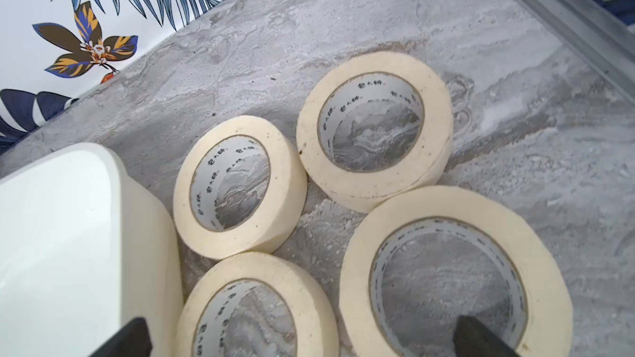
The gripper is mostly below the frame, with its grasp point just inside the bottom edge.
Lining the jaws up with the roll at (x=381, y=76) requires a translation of 5.8 centimeters right and 3.0 centimeters up.
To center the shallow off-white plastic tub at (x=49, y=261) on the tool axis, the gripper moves 29.8 centimeters left and 17.0 centimeters down.
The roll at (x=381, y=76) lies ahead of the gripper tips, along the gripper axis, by 19.3 centimeters.
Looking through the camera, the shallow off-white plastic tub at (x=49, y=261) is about 35.9 centimeters away.
